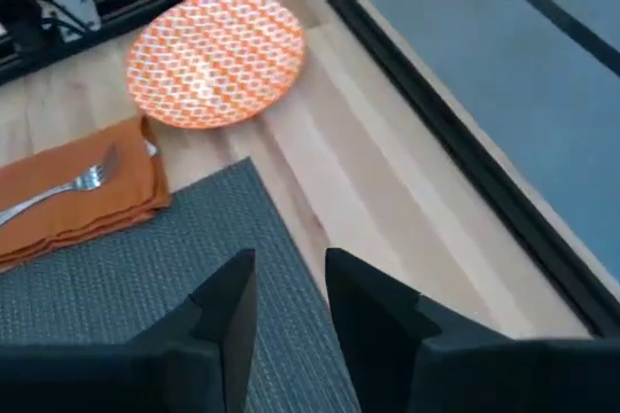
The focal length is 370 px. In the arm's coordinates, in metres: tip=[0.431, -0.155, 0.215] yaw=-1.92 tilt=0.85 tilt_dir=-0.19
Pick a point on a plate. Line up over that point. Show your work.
Plate: pixel (217, 61)
Spot straight below the gripper: (317, 351)
Offset right in the picture ≈ -0.097 m
Offset up in the picture ≈ 0.331 m
Picture right, in the arm's axes = (cos(yaw), sin(yaw)) = (cos(-1.92), sin(-1.92)) = (-0.342, -0.940)
Picture up, in the arm's axes = (-sin(yaw), cos(yaw)) = (0.940, -0.342)
Move = offset right * picture right + offset up * picture up = -0.097 * (-0.342, -0.940) + 0.331 * (0.940, -0.342) = (0.344, -0.022) m
New position = tip + move = (0.431, -0.155) + (0.344, -0.022) = (0.775, -0.177) m
Distance to move = sqrt(0.344^2 + (-0.022)^2) = 0.345 m
Already lined up (within 0.02 m)? 0.345 >= 0.02, so no
